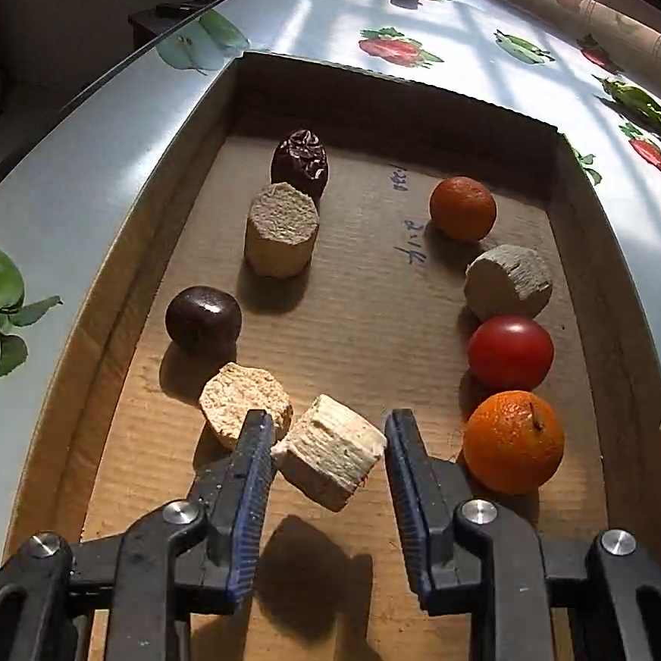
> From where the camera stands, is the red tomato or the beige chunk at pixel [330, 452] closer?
beige chunk
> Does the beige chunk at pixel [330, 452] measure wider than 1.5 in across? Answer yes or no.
no
